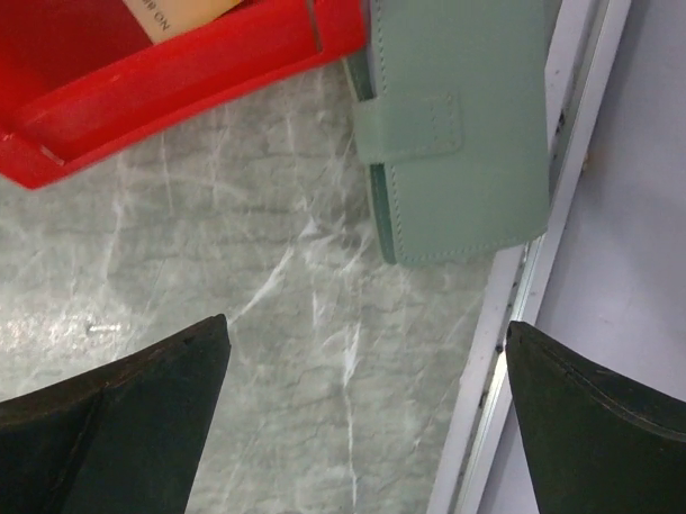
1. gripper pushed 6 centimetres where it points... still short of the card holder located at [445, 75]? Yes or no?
yes
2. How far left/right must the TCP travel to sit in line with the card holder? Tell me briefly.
It comes to 2.7 centimetres to the right.
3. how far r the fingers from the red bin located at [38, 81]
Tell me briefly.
Close to 13.9 centimetres.
